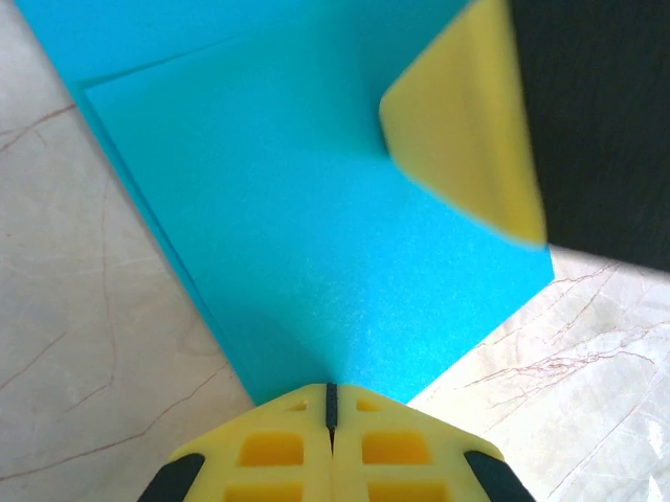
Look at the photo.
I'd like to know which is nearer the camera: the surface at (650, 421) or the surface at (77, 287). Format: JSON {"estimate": "surface at (77, 287)"}
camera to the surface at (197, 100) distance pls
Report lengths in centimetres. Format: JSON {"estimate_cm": 7.0}
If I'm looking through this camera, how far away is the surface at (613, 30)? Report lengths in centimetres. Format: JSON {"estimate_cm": 4.3}
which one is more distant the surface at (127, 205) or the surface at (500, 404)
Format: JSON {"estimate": "surface at (500, 404)"}
